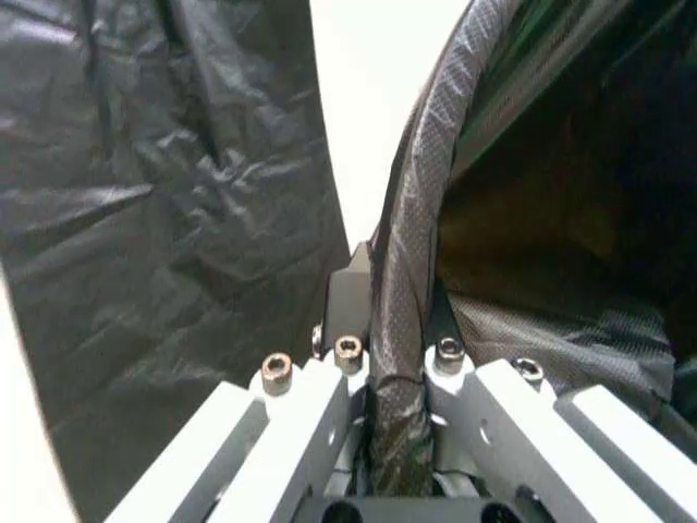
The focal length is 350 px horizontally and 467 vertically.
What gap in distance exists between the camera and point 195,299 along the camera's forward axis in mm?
333

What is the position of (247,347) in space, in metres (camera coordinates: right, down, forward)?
(-0.104, 0.066, 0.373)

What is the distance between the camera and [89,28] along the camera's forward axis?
26.1 cm

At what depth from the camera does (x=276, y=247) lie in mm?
387

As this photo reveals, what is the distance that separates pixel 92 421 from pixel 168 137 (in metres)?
0.184

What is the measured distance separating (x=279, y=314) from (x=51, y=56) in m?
0.250

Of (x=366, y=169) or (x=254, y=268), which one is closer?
(x=254, y=268)

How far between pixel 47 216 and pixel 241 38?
0.214 m

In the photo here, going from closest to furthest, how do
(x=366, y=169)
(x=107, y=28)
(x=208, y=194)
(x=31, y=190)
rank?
(x=31, y=190) → (x=107, y=28) → (x=208, y=194) → (x=366, y=169)

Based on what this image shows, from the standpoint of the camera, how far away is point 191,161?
332mm

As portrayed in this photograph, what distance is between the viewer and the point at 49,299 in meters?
0.230

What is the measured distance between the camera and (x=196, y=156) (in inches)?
13.16

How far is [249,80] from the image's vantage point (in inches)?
14.31

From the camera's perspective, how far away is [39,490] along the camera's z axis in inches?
10.46

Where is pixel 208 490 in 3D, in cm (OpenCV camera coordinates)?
(-2.5, 3.1, 6.4)

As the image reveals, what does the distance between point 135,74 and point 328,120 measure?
246 millimetres

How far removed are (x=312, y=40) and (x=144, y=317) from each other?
10.87 inches

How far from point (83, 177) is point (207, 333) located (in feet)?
0.468

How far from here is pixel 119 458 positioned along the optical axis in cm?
26.4

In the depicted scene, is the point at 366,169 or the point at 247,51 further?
the point at 366,169

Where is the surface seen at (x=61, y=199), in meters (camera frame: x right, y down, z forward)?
(-0.194, -0.032, 0.239)

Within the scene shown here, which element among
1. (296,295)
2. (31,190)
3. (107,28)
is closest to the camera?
(31,190)

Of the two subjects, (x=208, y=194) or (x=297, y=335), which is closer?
(x=208, y=194)
